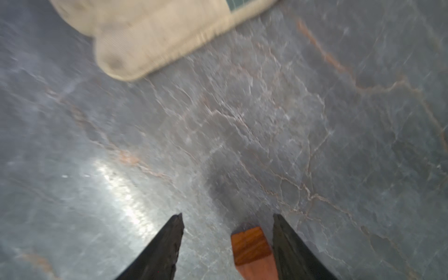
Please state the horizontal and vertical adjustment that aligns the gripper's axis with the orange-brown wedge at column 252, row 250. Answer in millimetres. Right: 20 mm, down: 32 mm.
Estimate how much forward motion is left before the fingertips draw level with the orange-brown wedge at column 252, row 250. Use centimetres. 0.6 cm.
